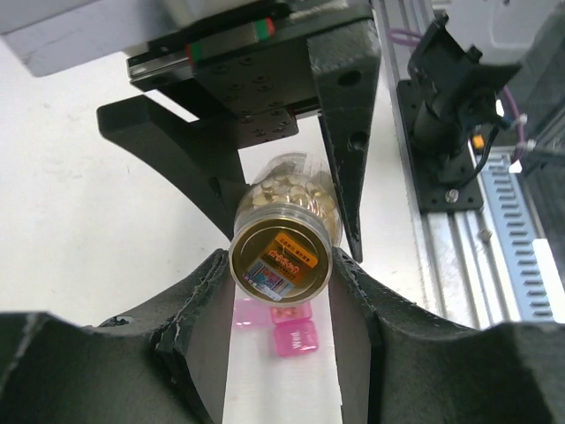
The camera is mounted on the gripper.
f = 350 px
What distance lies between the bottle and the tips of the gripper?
Around 2.6 centimeters.

